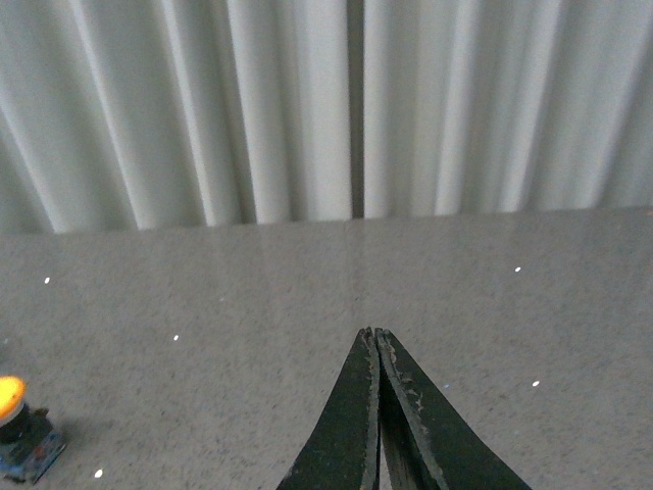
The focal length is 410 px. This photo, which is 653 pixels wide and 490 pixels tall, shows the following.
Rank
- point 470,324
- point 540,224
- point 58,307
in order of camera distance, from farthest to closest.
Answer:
point 540,224 > point 58,307 > point 470,324

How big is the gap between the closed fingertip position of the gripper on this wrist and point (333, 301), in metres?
0.38

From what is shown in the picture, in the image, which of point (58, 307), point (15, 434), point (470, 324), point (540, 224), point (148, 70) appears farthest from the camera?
point (540, 224)

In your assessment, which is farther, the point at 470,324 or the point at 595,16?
the point at 595,16

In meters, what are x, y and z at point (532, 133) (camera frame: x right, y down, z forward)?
(0.296, -0.168, 0.581)

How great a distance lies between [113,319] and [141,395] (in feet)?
0.43

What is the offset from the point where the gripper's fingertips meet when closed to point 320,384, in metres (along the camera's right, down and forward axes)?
(-0.013, 0.101, 0.272)

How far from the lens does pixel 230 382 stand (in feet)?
1.25

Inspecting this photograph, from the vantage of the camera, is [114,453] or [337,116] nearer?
[114,453]

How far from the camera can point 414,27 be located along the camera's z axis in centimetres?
51.9

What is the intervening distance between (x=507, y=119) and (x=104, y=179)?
628 mm

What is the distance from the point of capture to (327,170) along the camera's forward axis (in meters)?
0.62

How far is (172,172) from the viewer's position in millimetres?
636

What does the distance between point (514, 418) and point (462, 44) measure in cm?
45.4

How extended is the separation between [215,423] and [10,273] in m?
0.43

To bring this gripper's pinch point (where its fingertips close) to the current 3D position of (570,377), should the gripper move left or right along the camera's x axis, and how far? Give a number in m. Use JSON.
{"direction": "right", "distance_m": 0.212}

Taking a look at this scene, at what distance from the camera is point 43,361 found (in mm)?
414

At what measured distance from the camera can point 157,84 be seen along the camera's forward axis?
0.57 m

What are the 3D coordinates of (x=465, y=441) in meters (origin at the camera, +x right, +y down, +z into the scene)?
(0.022, 0.030, 0.063)

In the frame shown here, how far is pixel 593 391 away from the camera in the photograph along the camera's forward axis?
35.0 cm

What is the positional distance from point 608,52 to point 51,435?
0.74 meters

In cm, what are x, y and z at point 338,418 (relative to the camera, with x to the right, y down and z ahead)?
(0.2, 2.8, 6.8)

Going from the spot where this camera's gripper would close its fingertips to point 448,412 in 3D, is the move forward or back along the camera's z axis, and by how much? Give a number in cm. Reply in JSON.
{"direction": "back", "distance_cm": 3.1}

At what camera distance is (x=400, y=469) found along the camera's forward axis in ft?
0.24

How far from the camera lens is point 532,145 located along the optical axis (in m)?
0.59

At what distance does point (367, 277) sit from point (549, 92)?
1.209ft
